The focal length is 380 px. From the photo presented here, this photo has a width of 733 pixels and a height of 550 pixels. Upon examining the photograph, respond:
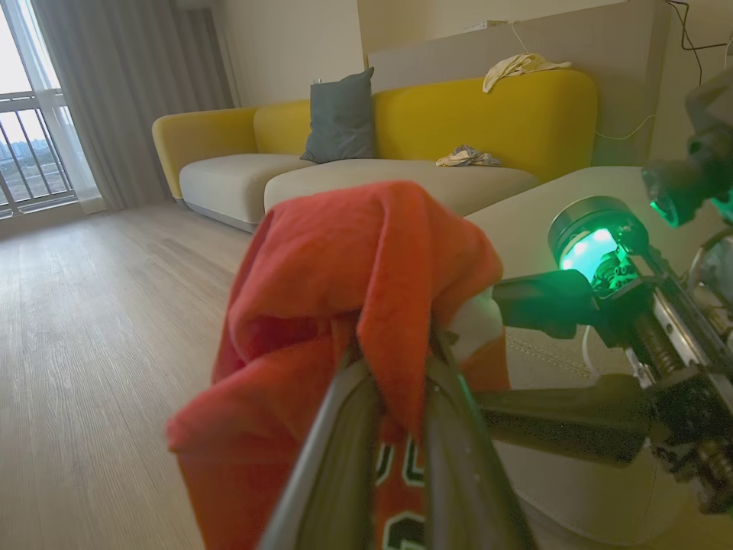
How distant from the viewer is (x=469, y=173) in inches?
47.31

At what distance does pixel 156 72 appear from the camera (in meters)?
3.080

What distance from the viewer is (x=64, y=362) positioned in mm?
1204

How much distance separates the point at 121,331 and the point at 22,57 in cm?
268.8

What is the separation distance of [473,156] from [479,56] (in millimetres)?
598

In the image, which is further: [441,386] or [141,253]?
[141,253]

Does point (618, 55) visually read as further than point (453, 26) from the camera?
No

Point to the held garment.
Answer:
(350, 260)

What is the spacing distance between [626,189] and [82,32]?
11.821ft

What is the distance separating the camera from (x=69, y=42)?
271.0 centimetres

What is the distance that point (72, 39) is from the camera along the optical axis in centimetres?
271.3

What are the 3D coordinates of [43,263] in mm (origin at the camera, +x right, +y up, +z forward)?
(-1725, 61, 2135)

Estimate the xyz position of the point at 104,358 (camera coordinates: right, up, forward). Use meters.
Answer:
(-0.778, -0.249, 1.191)

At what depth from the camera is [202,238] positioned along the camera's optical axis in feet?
7.114

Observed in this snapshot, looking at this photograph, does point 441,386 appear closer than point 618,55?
Yes

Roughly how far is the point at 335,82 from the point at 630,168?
56.10 inches

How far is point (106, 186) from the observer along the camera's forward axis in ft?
10.165

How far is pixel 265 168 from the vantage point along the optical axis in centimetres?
188.3
